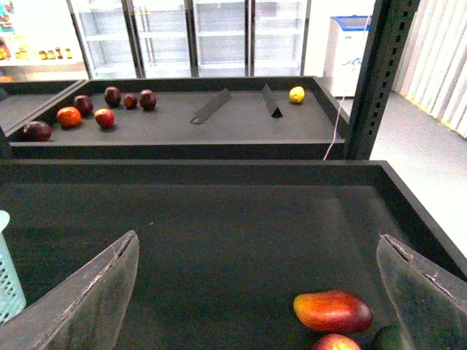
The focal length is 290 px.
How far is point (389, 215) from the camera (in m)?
0.731
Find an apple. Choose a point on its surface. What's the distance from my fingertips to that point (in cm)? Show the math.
Where the fingertips would meet: pixel (256, 243), depth: about 10.0 cm
Apple: pixel (104, 116), depth: about 117.0 cm
Ahead = object depth - fingertip depth = 117.0 - 10.0 = 107.0 cm
Right of the fingertips: about -53.0 cm
Down from the fingertips: about -27.4 cm
Straight-line distance = sqrt(ahead^2 + right^2 + down^2) = sqrt(107.0^2 + (-53.0)^2 + (-27.4)^2) = 122.5 cm
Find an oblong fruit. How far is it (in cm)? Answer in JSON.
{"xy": [331, 311], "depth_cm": 45.8}
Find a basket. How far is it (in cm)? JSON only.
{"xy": [12, 297], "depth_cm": 49.0}
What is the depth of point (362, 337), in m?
0.464
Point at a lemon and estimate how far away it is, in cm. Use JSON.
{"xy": [297, 92], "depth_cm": 136.8}
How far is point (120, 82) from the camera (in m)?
1.544
